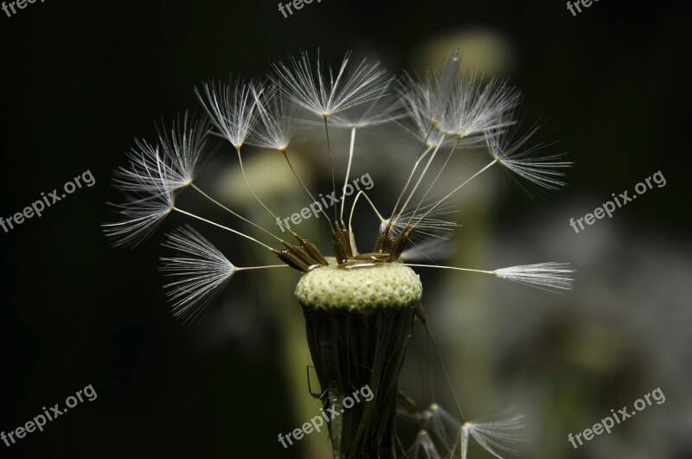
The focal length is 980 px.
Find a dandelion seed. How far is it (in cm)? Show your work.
Position in the image: (527, 274)
Edges: (406, 264), (572, 279)
Size in pixels = √((572 − 406)² + (279 − 264)²) = 167 px
Actual size ≈ 1.3 cm
Distance from the camera = focal length × actual size ÷ size in pixels = 980 × 1.3 ÷ 167 = 7.6 cm
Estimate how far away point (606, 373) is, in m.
0.103
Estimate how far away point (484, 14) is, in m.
0.104
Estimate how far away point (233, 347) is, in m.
0.106
